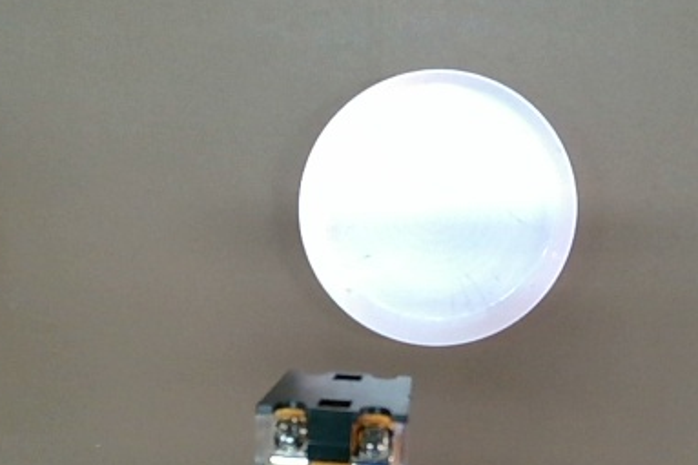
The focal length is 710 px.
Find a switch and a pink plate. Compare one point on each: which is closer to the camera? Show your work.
Switch: pixel (332, 456), depth ≈ 13.4 cm
Pink plate: pixel (438, 205), depth ≈ 47.9 cm
Comparison: 13.4 < 47.9
Closer to the camera: switch
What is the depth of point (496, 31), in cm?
45.2
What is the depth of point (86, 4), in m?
0.47
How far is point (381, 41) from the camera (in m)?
0.46
